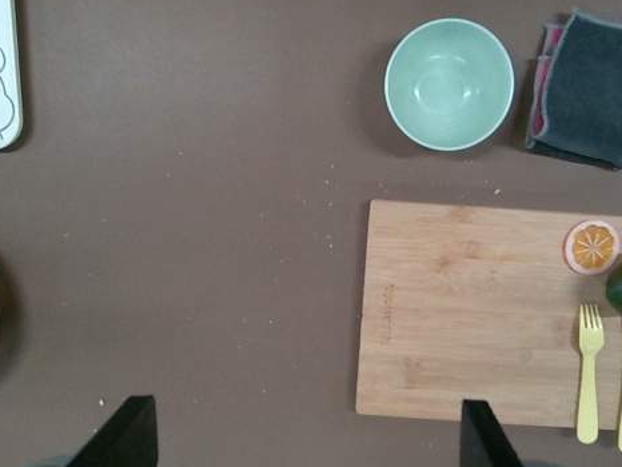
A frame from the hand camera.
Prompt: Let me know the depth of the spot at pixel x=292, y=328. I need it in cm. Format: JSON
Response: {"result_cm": 57.4}

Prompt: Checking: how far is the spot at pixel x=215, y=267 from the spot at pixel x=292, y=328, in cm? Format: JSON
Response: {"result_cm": 10.8}

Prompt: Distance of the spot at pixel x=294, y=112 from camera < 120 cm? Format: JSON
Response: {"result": true}

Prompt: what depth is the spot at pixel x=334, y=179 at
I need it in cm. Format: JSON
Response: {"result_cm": 54.3}

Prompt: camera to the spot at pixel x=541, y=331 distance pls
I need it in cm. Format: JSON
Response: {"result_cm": 53.6}

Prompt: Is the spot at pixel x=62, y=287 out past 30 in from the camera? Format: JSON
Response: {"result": false}

